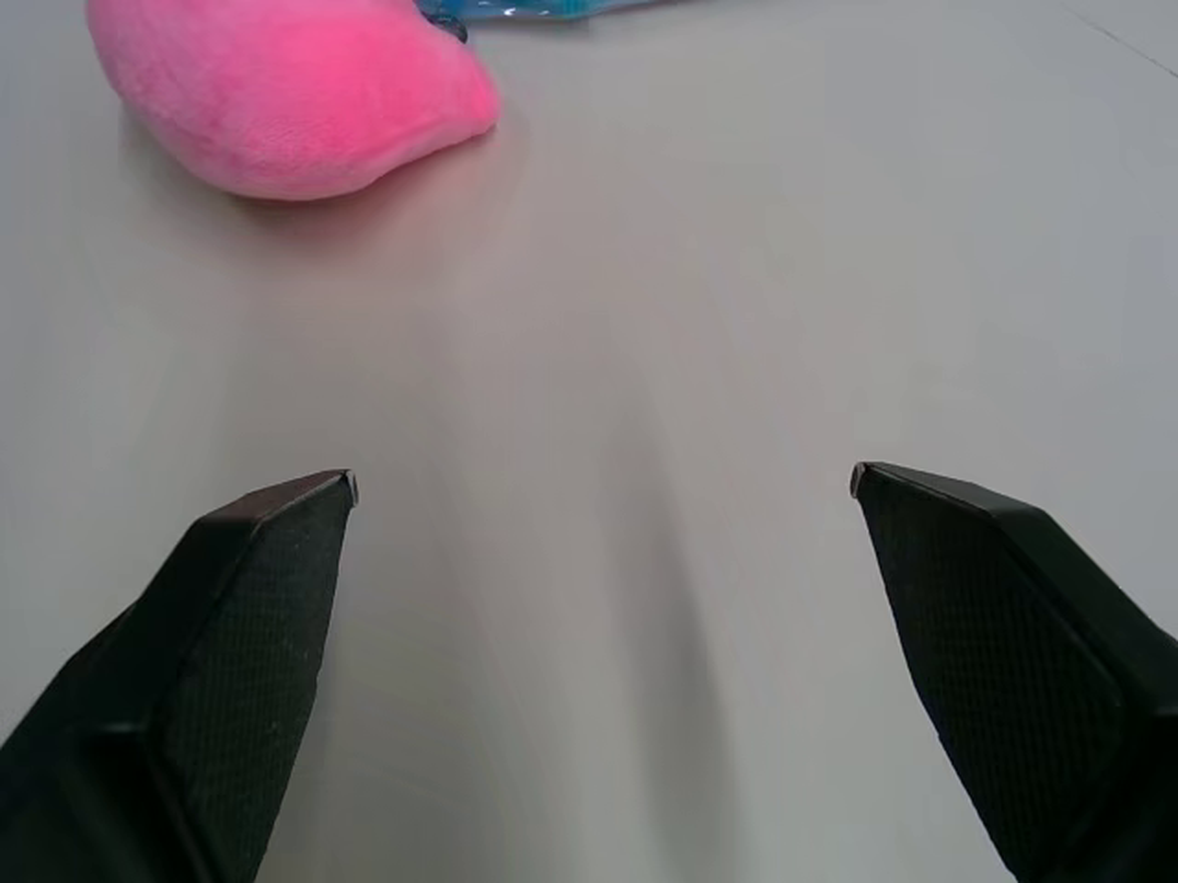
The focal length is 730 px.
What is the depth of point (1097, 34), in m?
0.287
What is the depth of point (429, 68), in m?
0.184
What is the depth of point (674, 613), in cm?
16.0
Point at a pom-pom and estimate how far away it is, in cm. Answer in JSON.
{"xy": [277, 94], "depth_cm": 16.2}
